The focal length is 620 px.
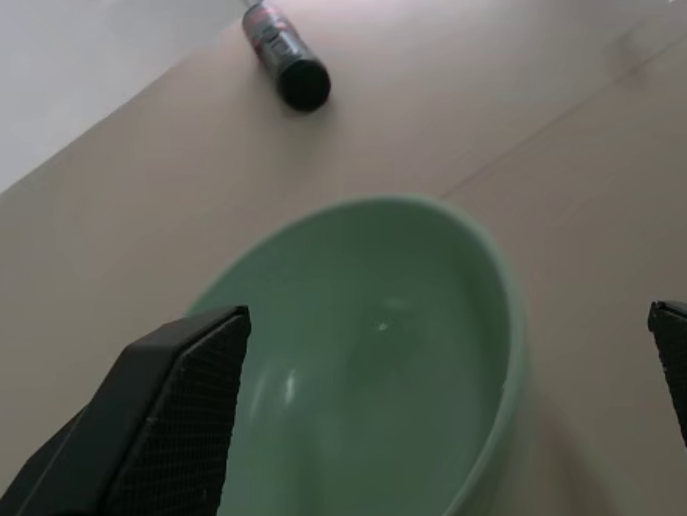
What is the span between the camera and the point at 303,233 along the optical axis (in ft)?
0.72

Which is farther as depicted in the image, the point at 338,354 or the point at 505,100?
the point at 505,100

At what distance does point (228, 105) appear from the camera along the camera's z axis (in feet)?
1.73

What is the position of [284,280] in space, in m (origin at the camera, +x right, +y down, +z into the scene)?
(-0.020, 0.008, 0.220)

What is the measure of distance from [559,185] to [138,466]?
0.21 metres

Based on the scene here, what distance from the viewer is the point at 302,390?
0.704 ft

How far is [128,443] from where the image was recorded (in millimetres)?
63

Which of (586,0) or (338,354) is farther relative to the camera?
(586,0)

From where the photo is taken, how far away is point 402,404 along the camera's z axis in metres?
0.20

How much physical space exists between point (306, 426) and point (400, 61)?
0.867 ft

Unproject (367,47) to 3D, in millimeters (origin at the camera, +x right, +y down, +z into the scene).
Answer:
(17, -148, 435)

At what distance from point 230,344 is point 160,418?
24 mm

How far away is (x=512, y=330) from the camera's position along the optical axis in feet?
0.54

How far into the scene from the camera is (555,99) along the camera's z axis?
0.28 meters

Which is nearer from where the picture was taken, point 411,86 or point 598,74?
point 598,74

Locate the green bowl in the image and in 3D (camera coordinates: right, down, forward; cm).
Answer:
(366,394), at (0.8, 4.5, 20.5)

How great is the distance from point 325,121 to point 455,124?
0.11 metres

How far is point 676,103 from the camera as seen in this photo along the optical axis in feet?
0.77
